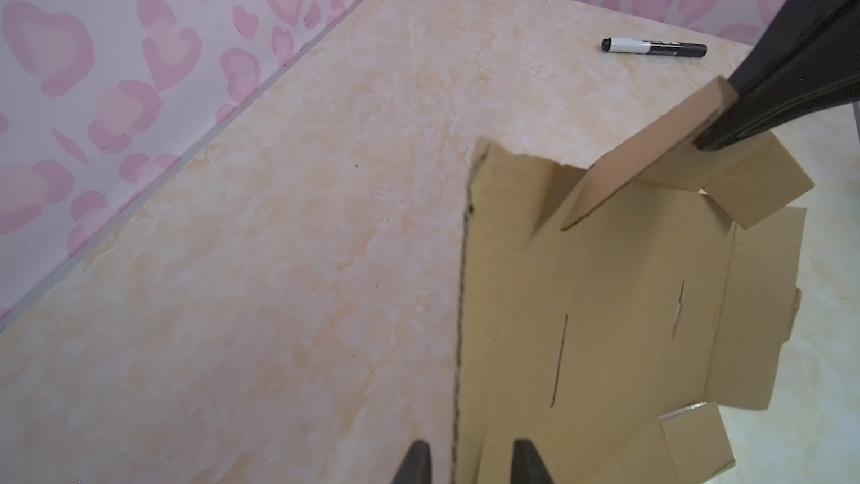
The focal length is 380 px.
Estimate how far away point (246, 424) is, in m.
0.28
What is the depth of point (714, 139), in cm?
14.5
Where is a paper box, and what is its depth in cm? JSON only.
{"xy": [676, 321], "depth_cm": 25.0}
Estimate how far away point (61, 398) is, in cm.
28.9
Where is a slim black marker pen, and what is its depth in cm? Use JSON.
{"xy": [613, 44], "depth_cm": 53.4}
